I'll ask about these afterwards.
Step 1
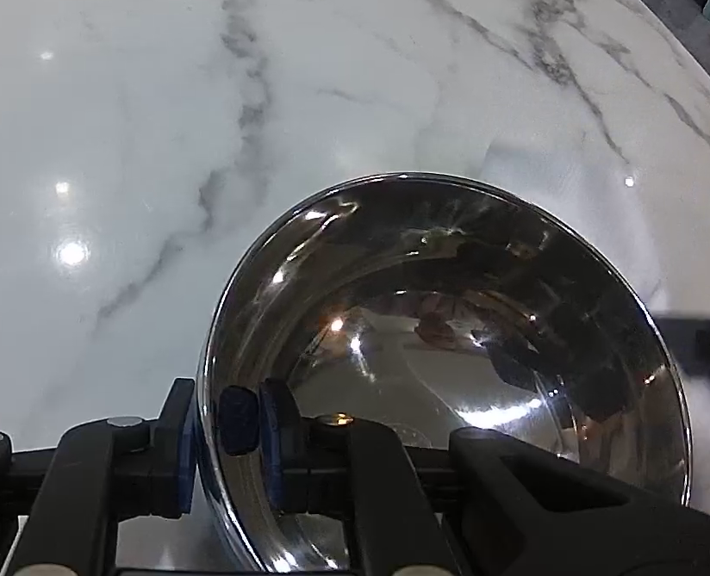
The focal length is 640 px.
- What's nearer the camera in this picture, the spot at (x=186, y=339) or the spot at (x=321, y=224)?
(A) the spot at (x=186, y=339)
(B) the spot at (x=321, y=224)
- (B) the spot at (x=321, y=224)
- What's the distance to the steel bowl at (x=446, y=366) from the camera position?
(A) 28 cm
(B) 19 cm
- (B) 19 cm
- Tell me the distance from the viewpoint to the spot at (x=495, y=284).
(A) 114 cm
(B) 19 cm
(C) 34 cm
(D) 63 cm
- (B) 19 cm
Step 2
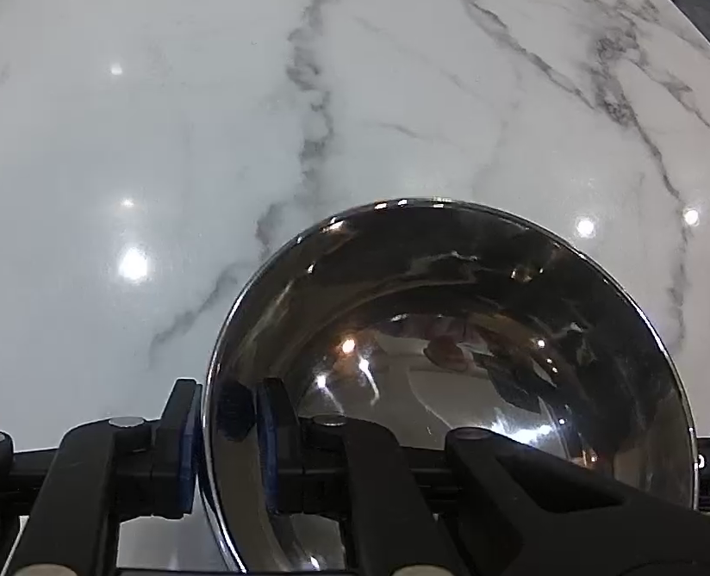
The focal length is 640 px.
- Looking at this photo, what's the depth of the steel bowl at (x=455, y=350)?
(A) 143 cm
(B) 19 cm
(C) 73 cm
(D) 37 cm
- (B) 19 cm
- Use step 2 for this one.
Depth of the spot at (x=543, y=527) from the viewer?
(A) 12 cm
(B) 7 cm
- (B) 7 cm
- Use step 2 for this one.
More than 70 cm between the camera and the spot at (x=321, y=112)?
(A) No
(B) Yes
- (A) No
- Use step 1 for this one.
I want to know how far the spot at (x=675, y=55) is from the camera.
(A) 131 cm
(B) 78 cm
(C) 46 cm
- (C) 46 cm
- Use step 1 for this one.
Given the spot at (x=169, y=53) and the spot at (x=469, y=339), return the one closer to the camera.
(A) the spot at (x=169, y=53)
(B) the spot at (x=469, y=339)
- (B) the spot at (x=469, y=339)
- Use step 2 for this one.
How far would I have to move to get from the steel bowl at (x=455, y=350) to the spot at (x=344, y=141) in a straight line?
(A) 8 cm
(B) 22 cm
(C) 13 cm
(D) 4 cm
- (C) 13 cm
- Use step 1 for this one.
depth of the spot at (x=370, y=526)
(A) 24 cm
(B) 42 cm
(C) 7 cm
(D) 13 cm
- (C) 7 cm
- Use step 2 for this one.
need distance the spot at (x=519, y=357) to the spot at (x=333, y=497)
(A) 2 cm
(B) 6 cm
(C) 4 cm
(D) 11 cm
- (D) 11 cm
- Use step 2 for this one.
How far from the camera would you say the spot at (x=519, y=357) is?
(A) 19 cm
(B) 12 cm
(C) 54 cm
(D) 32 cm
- (A) 19 cm
